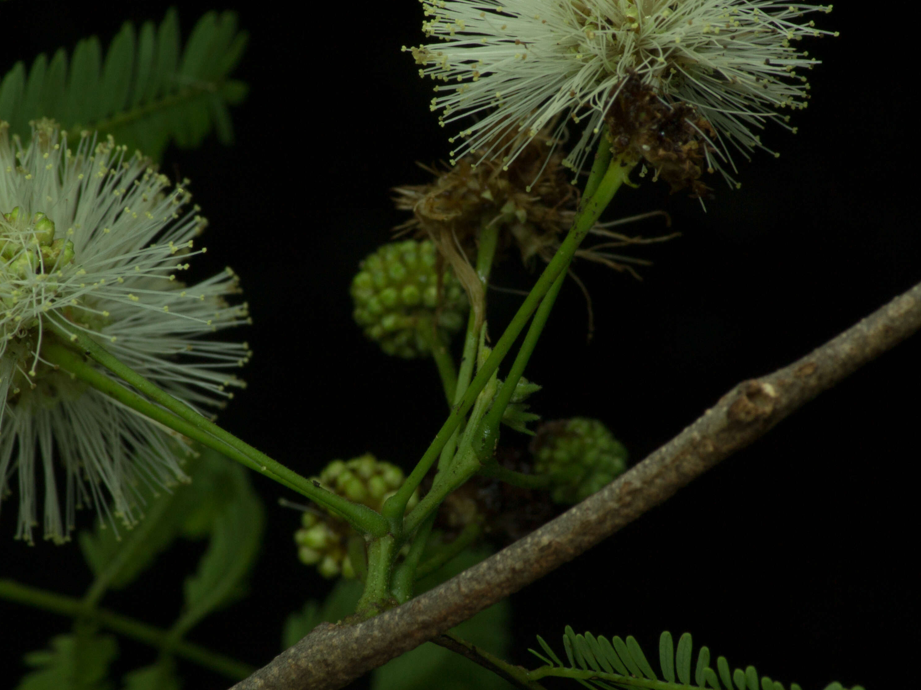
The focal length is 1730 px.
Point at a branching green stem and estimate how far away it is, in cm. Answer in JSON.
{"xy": [509, 335], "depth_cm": 8.2}
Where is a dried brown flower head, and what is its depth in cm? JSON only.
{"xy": [493, 199], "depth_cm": 9.0}
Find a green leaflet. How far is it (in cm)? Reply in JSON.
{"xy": [714, 688], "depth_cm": 8.0}
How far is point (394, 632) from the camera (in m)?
0.08
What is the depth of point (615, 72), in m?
0.09
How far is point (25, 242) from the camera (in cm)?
9.1
